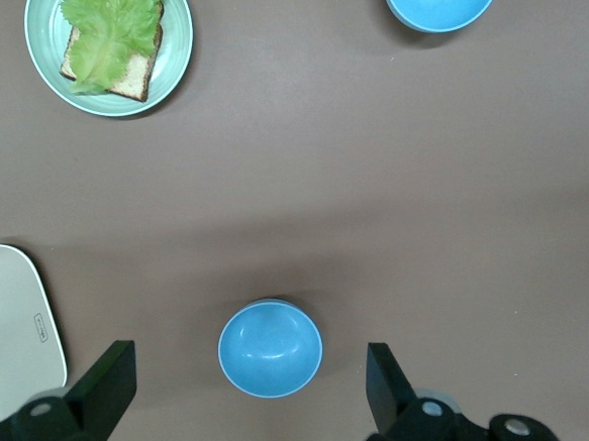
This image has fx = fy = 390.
How far am I from the blue bowl near column 271, row 342, measured at the fingertips?
1. 402 mm
2. 875 mm
3. 1906 mm
1
